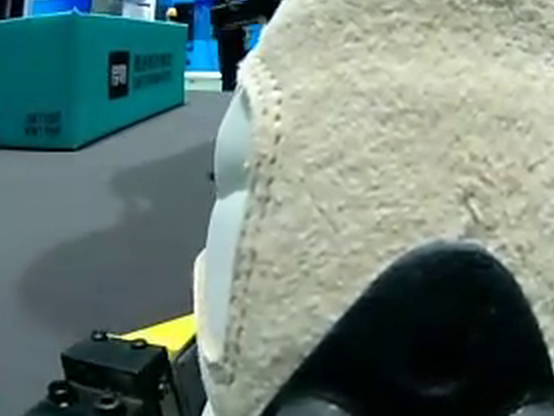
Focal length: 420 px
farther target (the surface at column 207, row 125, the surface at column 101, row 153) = The surface at column 207, row 125
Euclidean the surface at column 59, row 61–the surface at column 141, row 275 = 299 mm
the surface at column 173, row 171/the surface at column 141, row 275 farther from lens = The surface at column 173, row 171
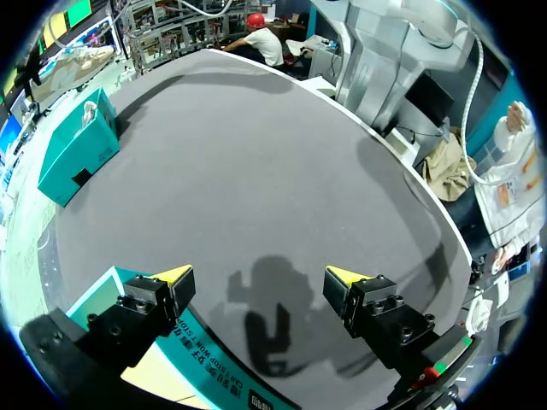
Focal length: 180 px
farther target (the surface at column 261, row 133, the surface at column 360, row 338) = The surface at column 261, row 133
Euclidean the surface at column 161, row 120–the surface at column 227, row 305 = 523 mm
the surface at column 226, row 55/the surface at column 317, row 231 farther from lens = The surface at column 226, row 55
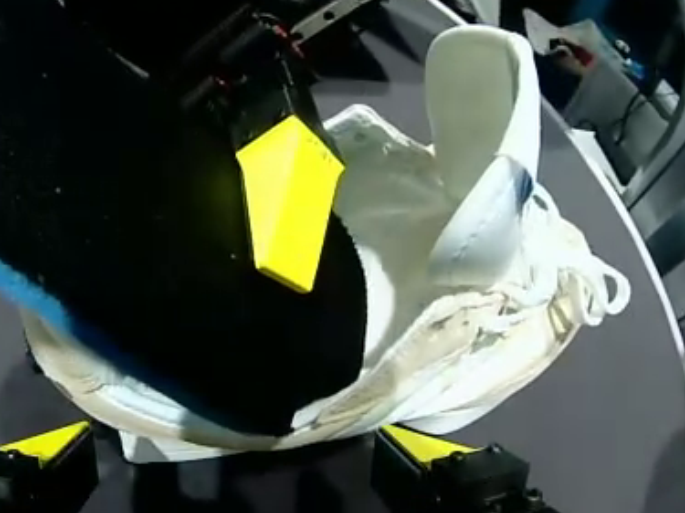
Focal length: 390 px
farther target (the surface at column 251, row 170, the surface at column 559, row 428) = The surface at column 559, row 428
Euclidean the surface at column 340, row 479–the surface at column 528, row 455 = 117 mm
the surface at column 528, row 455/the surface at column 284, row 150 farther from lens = The surface at column 528, row 455
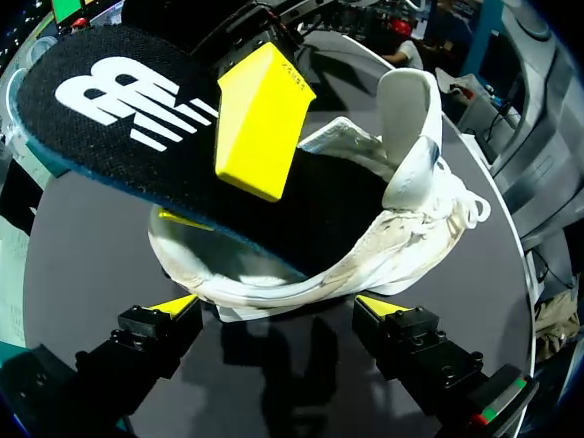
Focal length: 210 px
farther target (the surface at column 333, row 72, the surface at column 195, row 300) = The surface at column 333, row 72
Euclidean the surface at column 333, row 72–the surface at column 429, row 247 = 430 mm
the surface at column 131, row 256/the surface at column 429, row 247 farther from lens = The surface at column 131, row 256
